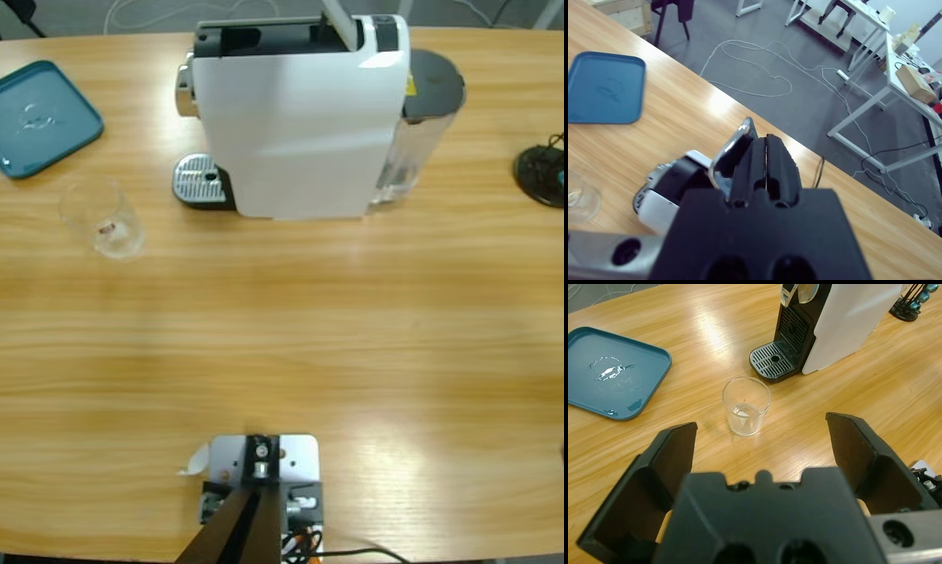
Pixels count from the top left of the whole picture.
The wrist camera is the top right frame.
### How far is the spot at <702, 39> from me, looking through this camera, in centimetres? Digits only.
187

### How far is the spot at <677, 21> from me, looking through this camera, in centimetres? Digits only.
186

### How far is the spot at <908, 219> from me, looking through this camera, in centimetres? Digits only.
60

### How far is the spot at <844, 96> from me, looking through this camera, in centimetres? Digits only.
239

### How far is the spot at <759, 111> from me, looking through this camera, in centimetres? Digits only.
165

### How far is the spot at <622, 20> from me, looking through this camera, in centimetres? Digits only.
95

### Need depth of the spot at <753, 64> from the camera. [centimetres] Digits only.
198

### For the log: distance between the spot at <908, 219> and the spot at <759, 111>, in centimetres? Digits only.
132

